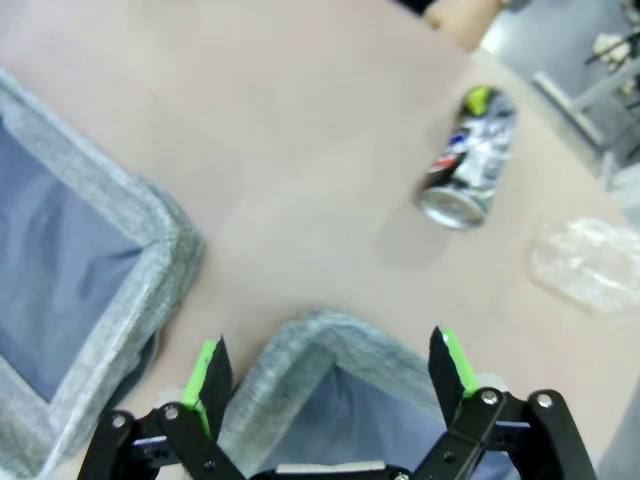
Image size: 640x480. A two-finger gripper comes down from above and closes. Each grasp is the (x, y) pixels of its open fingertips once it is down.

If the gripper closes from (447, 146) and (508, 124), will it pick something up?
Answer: No

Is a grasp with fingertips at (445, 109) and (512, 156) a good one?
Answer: Yes

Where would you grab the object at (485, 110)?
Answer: [[428, 138], [505, 173]]

